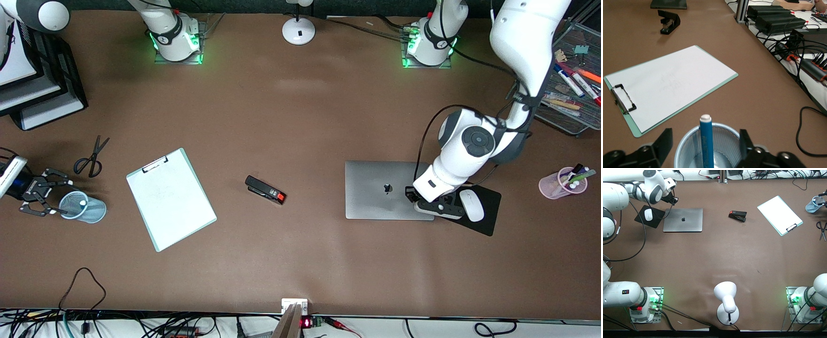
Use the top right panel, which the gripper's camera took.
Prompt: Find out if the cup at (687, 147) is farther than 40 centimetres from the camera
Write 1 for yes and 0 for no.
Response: 0

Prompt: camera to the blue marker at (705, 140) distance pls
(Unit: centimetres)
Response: 16.7 centimetres

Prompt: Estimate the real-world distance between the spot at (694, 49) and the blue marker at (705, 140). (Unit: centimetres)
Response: 39.3 centimetres

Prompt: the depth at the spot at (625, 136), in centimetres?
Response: 25.7 centimetres

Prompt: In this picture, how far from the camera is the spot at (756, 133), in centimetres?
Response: 28.7 centimetres

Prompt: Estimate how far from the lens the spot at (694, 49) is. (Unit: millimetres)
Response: 500 millimetres

